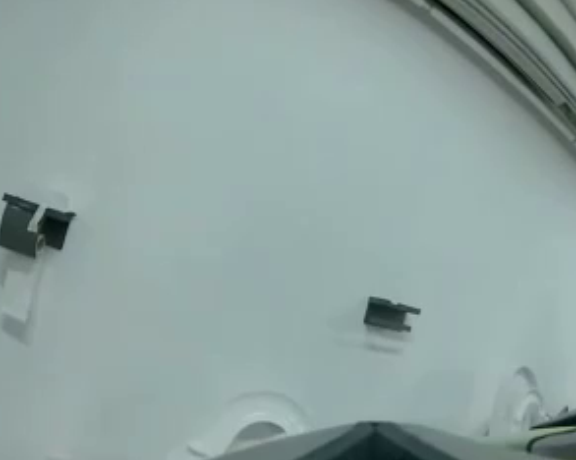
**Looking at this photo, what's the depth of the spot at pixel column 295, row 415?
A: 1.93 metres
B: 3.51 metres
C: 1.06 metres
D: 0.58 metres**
D: 0.58 metres

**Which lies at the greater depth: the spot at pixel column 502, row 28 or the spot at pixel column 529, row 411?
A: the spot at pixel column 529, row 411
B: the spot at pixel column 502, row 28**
B: the spot at pixel column 502, row 28

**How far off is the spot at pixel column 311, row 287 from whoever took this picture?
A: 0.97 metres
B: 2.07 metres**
A: 0.97 metres

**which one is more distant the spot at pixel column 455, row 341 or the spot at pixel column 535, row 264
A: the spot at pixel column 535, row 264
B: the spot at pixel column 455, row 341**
A: the spot at pixel column 535, row 264

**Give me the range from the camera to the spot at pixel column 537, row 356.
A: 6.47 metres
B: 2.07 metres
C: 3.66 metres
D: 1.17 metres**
D: 1.17 metres

